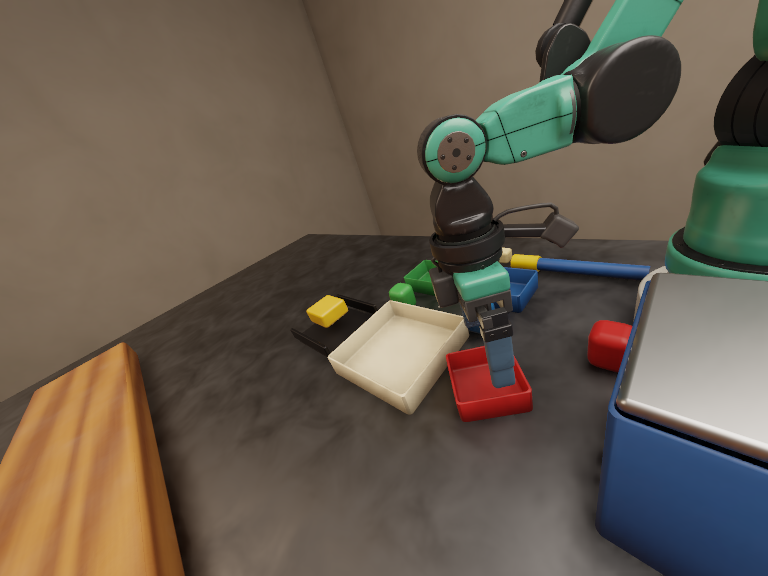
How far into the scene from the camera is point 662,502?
13.4 centimetres

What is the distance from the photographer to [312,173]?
2.38 m

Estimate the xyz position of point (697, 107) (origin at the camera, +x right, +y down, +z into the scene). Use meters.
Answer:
(1.317, -0.758, 1.174)

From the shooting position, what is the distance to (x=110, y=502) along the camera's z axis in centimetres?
27.1

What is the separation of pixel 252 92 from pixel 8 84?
1150 mm

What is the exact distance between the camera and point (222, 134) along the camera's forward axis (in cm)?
189.7

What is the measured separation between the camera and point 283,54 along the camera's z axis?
2.09 m

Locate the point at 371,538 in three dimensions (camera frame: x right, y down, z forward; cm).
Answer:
(-1.0, 20.1, 22.4)

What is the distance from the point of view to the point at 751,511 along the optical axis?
0.352 feet

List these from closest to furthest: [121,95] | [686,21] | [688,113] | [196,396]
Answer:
[196,396]
[686,21]
[688,113]
[121,95]

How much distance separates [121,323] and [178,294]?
0.33 m

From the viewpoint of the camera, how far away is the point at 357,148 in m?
2.57

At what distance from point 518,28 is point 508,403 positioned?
1905mm

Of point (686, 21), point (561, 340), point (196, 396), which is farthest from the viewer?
point (686, 21)

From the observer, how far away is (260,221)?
2.15m

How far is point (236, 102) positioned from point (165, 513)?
2.37m

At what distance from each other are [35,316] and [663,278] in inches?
92.93

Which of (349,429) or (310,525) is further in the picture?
(349,429)

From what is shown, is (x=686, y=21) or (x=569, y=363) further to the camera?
(x=686, y=21)

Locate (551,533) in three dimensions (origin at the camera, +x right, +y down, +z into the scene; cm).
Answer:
(11.7, 17.1, 19.5)

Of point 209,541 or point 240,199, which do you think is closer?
point 209,541

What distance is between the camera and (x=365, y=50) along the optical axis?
6.582 feet

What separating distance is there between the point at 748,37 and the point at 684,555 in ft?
5.88
